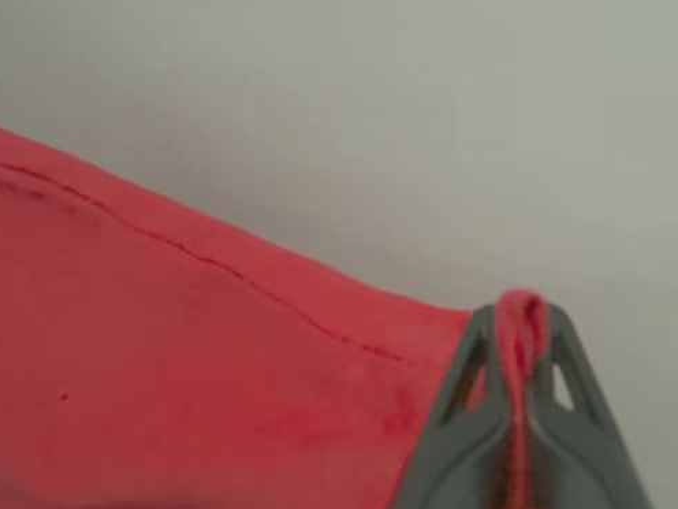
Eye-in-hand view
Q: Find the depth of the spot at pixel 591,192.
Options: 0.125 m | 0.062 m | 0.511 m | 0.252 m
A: 0.252 m
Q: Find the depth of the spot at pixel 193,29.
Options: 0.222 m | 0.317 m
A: 0.317 m
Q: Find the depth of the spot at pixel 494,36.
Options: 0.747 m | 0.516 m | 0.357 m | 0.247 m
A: 0.247 m
